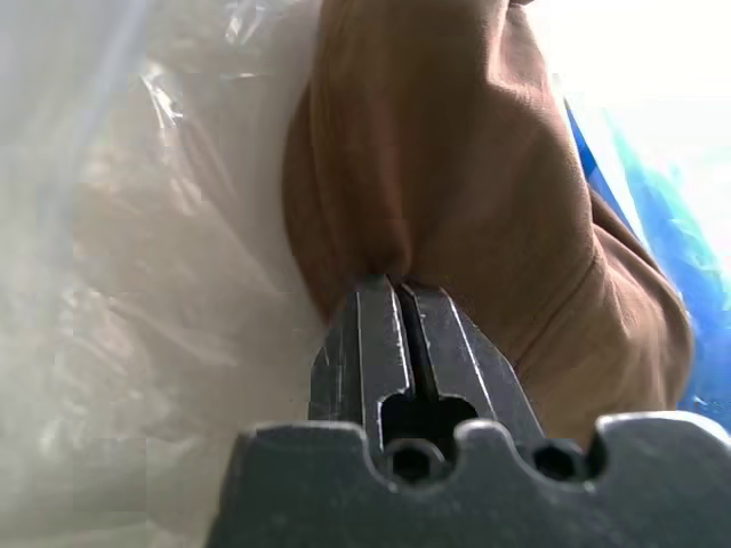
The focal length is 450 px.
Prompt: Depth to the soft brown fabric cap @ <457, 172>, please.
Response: It's about 9.6cm away.

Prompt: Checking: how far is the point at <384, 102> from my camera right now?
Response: It's 9.4cm away.

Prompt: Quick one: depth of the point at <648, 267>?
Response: The depth is 13.8cm.

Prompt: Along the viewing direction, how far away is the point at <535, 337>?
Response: Depth: 10.5cm.

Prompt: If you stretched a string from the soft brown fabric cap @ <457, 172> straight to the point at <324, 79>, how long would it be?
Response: ~3.6cm

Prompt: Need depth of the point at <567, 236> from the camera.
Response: 10.2cm.

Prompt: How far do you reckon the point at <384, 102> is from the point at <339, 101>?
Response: approx 1.0cm

